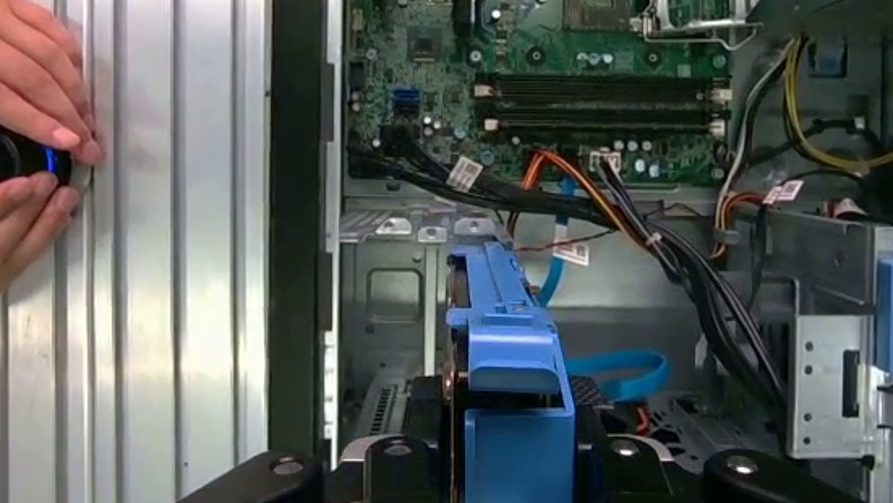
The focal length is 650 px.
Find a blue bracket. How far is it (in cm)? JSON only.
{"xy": [521, 438], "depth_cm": 12.1}
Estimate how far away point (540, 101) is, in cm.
40.6
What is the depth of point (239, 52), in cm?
42.9
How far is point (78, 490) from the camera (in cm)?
42.9
